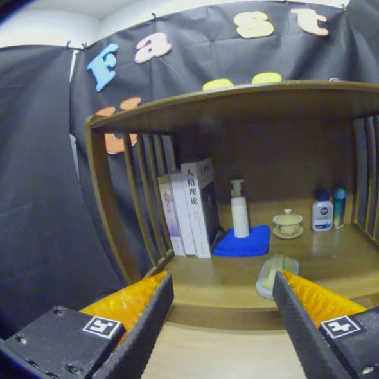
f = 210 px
Which of these two is further from the camera: the small lidded cup @ (288, 223), the wooden top shelf @ (259, 98)? Answer: small lidded cup
i need the depth for the white pump bottle @ (239, 210)
[millimetres] Just the number. Answer: 555
What is the distance between the camera and the blue cloth @ (247, 243)? [millimetres] Just the number. Answer: 498
Is pixel (64, 248) nearer than 2000 mm to the camera or not? Return a boolean. Answer: true
